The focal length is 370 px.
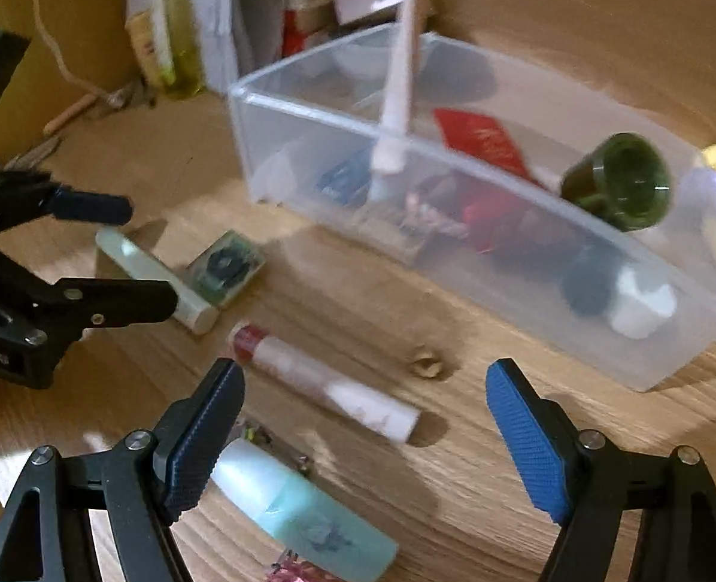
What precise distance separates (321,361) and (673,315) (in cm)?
14.9

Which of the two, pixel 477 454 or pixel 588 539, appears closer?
pixel 588 539

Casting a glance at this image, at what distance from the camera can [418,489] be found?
0.414 ft

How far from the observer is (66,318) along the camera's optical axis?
98 millimetres

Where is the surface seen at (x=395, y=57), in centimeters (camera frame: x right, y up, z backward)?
(1.6, 9.8, -13.3)

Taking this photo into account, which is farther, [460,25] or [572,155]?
[460,25]

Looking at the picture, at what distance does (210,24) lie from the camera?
0.255 metres

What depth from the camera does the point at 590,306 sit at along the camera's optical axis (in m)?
0.131

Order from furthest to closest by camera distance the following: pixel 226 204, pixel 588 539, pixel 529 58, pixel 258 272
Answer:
pixel 529 58
pixel 226 204
pixel 258 272
pixel 588 539

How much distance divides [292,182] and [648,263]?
17.2 cm

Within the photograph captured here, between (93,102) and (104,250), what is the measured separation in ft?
1.056

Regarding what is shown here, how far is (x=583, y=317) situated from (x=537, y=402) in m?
0.073

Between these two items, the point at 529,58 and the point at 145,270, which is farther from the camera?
the point at 529,58

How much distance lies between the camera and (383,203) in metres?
0.164

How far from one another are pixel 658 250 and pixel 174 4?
0.467 metres

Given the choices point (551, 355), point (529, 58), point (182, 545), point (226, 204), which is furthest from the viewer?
point (529, 58)

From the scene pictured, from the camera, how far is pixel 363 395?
0.443 feet

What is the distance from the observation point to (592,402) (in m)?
0.143

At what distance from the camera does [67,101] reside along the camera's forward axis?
1.012ft

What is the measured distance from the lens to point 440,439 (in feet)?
0.453

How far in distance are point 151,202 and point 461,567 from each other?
0.894ft

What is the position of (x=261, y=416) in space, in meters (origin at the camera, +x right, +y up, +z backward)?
(-0.040, -0.052, -0.143)

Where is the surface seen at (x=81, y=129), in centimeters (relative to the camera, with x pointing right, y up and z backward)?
(-32.4, 18.2, -30.9)
